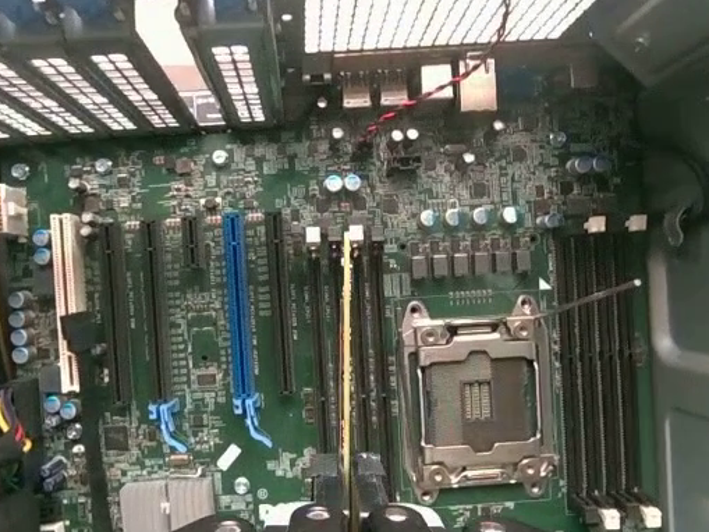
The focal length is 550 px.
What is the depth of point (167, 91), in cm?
21.6
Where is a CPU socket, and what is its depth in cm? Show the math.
Location: (475, 375)
Edges: (473, 319), (482, 484)
Size in pixels = √((482 − 473)² + (484 − 319)²) = 165 px
Actual size ≈ 8.3 cm
Distance = focal length × actual size ÷ size in pixels = 550 × 8.3 ÷ 165 = 27.7 cm
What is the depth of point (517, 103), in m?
0.28
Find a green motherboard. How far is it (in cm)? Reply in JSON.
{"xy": [472, 213], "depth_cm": 26.9}
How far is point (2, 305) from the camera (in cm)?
26.6
